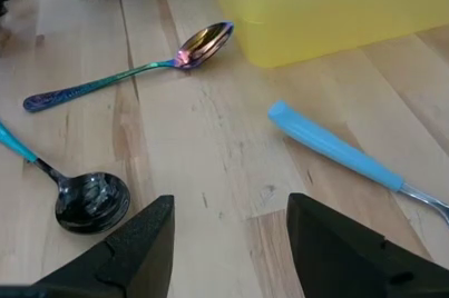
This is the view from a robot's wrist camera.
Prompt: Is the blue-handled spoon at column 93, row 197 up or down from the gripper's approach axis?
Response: down

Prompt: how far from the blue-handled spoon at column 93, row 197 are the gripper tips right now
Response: around 12 cm

